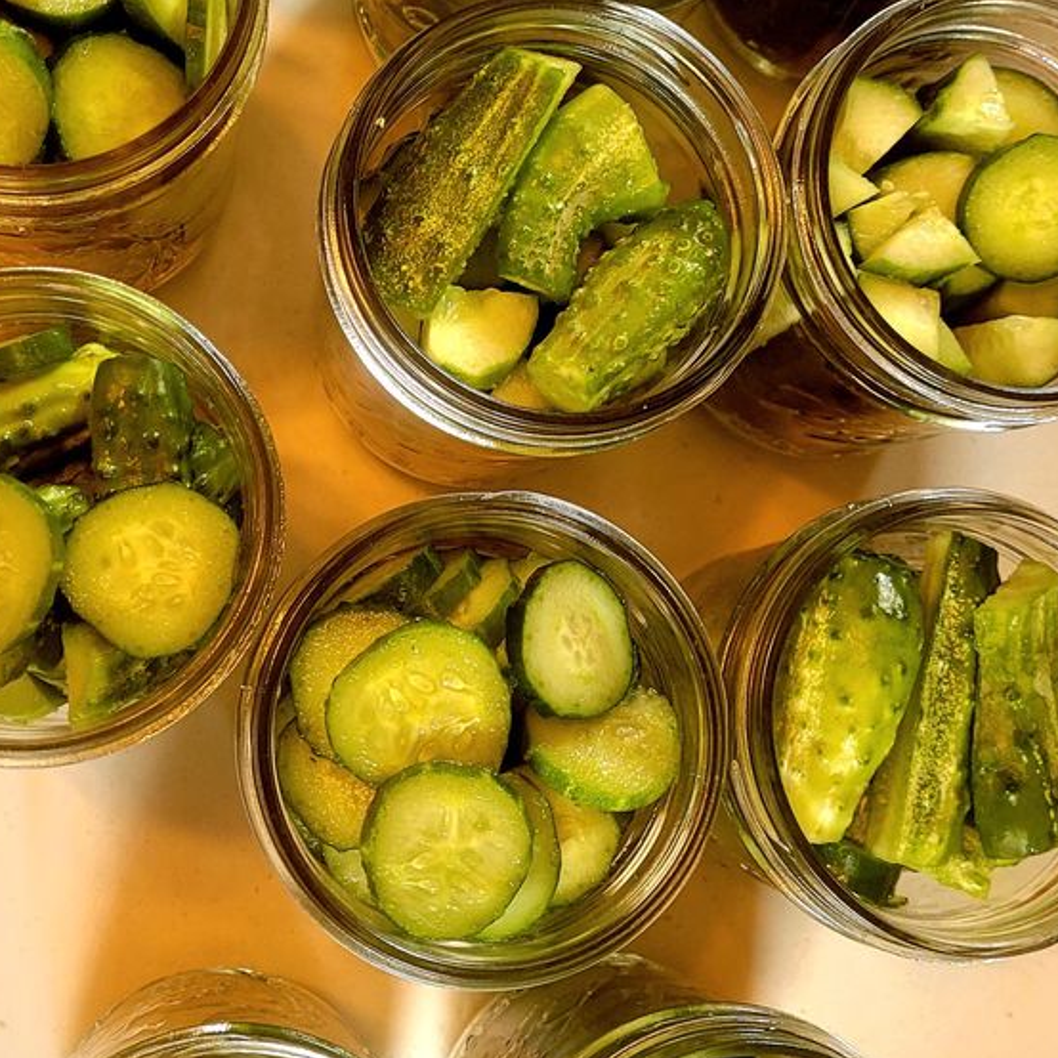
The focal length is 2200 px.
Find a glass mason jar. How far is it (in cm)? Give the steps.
Pixel: (642, 831)
Opposite edges: (455, 495), (543, 976)
Size in the image = sqrt((543 - 455)**2 + (976 - 495)**2) = 489 px
Real size ~ 8.9 cm
Distance from the camera = focal length * real size / size in the image = 2200 * 8.9 / 489 = 40.0 cm
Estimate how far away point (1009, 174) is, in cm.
42.3
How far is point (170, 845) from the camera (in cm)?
43.7
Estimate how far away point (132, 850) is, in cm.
43.6
